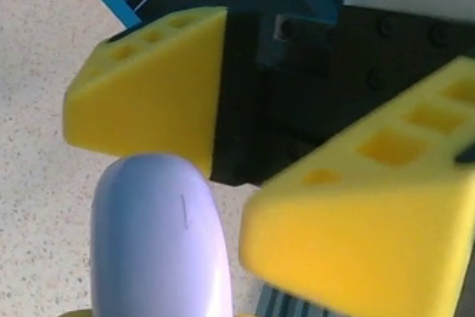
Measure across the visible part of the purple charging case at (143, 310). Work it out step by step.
Real size ≈ 1.9 cm
Endpoints: (91, 313), (233, 307)
Apparent size = √((233 − 91)² + (313 − 307)²) = 142 px
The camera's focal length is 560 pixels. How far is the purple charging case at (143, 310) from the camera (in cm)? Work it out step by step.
Depth = focal length × real size / apparent size = 560 × 1.9 / 142 = 7.5 cm
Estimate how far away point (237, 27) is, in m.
0.18
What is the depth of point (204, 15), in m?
0.18
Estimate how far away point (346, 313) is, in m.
0.10
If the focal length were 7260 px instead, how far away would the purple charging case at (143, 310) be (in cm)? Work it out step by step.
Depth = focal length × real size / apparent size = 7260 × 1.9 / 142 = 97.1 cm
